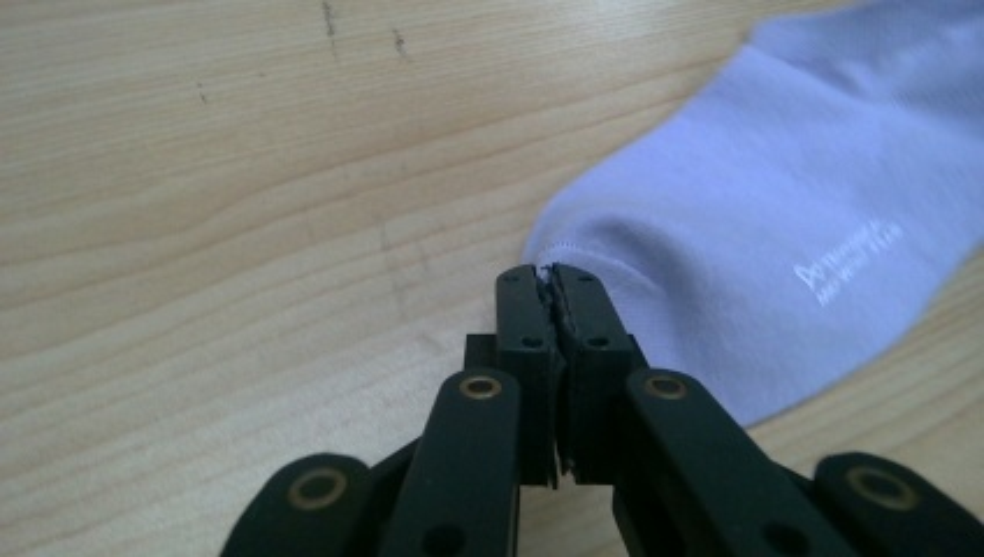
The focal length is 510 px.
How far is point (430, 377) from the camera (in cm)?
12.5
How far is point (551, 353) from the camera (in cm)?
8.0
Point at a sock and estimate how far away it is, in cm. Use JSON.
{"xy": [773, 228], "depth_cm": 12.7}
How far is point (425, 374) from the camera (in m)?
0.125
